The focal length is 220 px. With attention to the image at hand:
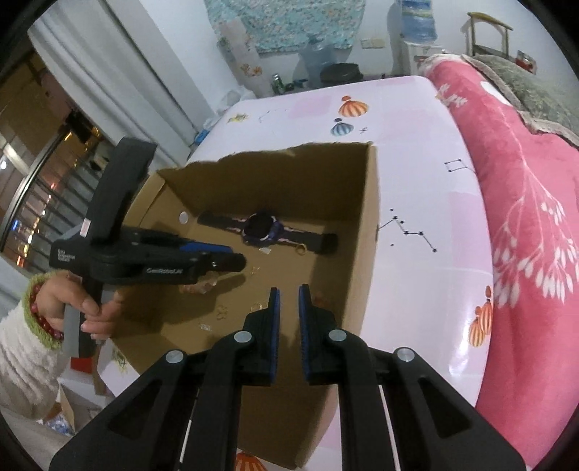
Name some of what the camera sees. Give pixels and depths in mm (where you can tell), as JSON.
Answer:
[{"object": "watch", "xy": [260, 228], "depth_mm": 273}, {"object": "box", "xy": [362, 217]}, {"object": "white table", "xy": [415, 181], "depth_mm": 236}, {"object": "pink blanket", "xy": [525, 181]}]

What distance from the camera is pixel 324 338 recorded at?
78 mm

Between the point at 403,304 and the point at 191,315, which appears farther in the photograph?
the point at 191,315

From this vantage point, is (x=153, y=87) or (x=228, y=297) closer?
(x=228, y=297)

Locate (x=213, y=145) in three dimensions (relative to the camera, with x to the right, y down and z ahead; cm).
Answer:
(-17.2, -22.1, 46.5)

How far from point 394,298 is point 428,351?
6.2 cm

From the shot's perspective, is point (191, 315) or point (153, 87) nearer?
point (191, 315)

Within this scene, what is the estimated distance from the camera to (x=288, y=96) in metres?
0.484

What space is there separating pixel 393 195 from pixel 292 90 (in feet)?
5.709

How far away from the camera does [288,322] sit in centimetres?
21.8

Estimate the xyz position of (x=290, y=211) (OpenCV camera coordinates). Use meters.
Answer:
(0.004, -0.034, 0.264)

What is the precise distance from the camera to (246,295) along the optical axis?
250mm

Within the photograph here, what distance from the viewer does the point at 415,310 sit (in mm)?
173

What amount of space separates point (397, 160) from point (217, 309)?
30.6 cm

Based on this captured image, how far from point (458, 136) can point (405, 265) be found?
23.7 centimetres

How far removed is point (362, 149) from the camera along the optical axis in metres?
0.155

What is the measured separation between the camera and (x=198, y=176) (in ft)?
0.839

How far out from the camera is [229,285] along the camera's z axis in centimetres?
26.5
